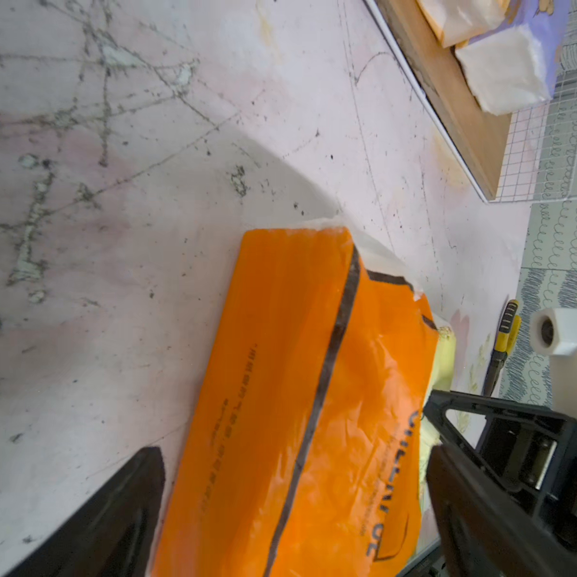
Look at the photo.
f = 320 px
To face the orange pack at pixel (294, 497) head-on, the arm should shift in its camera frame down.
